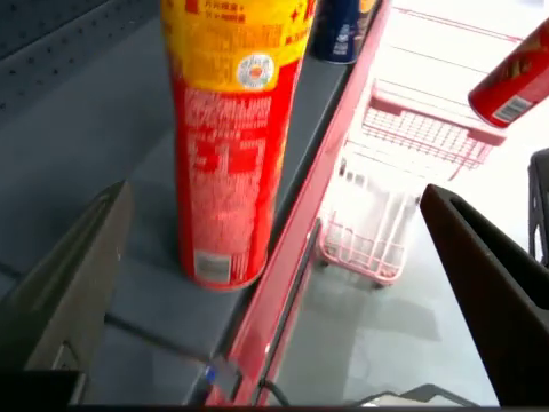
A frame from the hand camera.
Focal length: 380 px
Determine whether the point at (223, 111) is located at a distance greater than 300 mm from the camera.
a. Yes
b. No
b
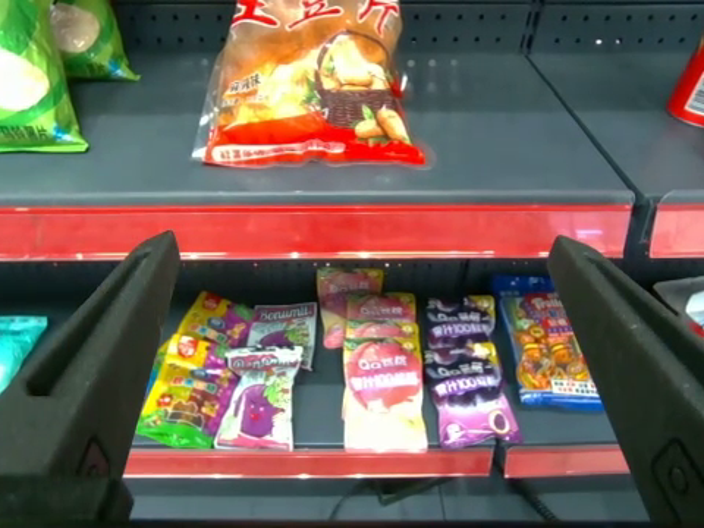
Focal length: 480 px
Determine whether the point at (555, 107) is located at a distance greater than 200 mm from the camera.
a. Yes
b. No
a
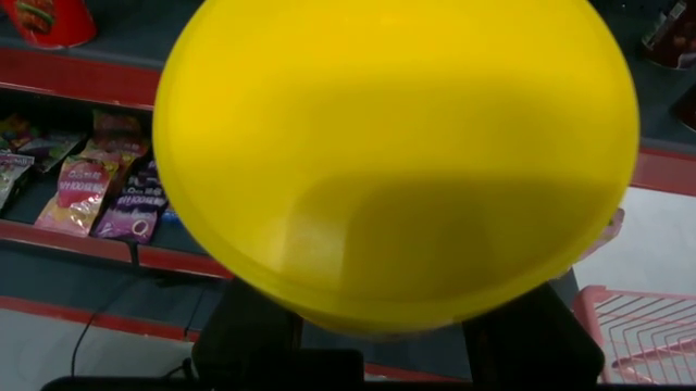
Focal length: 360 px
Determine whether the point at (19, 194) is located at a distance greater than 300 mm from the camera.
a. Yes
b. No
a
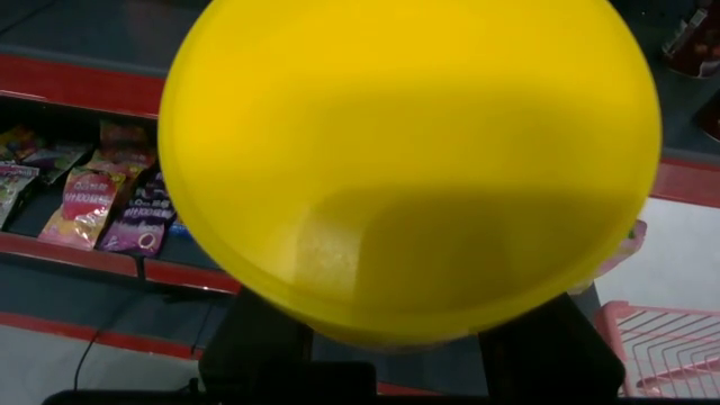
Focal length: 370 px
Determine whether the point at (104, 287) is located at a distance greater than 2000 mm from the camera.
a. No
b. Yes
a
